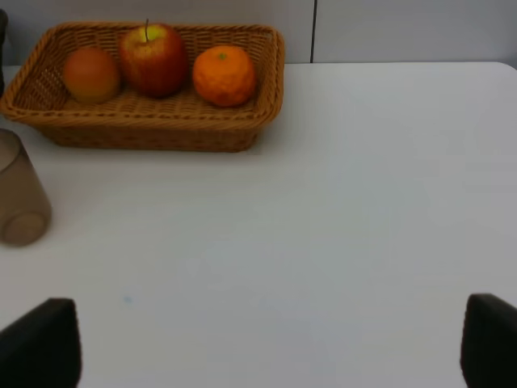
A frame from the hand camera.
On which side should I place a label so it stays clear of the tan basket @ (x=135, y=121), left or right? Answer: Right.
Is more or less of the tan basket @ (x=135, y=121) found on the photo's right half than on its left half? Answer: Less.
